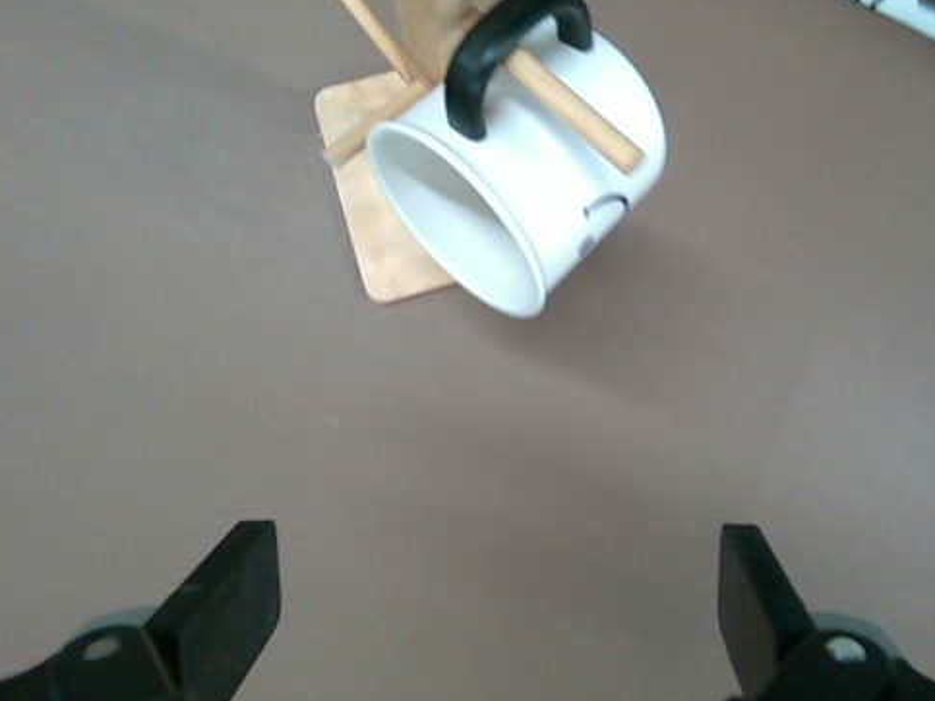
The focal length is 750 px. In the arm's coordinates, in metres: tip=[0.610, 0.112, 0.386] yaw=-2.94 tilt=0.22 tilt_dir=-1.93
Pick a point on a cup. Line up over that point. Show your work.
Cup: pixel (494, 184)
Going straight down, the gripper lands at: (472, 417)
Error right in the image ~ 0.004 m
Error up in the image ~ 0.103 m
Image right, in the arm's axes = (cos(yaw), sin(yaw)) = (cos(-2.94), sin(-2.94)) = (-0.980, -0.200)
Image up, in the arm's axes = (-sin(yaw), cos(yaw)) = (0.200, -0.980)
Move = error right * image right + error up * image up = 0.004 * (-0.980, -0.200) + 0.103 * (0.200, -0.980) = (0.017, -0.102) m
Goal = tip + move = (0.610, 0.112) + (0.017, -0.102) = (0.627, 0.010) m
Length of the move = sqrt(0.017**2 + (-0.102)**2) = 0.103 m
Lined up already (within 0.02 m)? 0.103 >= 0.02, so no
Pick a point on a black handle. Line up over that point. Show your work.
Black handle: pixel (490, 41)
Going straight down, the gripper lands at: (472, 417)
Error right in the image ~ 0.002 m
Error up in the image ~ 0.145 m
Image right, in the arm's axes = (cos(yaw), sin(yaw)) = (cos(-2.94), sin(-2.94)) = (-0.980, -0.200)
Image up, in the arm's axes = (-sin(yaw), cos(yaw)) = (0.200, -0.980)
Move = error right * image right + error up * image up = 0.002 * (-0.980, -0.200) + 0.145 * (0.200, -0.980) = (0.027, -0.142) m
Goal = tip + move = (0.610, 0.112) + (0.027, -0.142) = (0.637, -0.030) m
Length of the move = sqrt(0.027**2 + (-0.142)**2) = 0.145 m
Lined up already (within 0.02 m)? 0.145 >= 0.02, so no
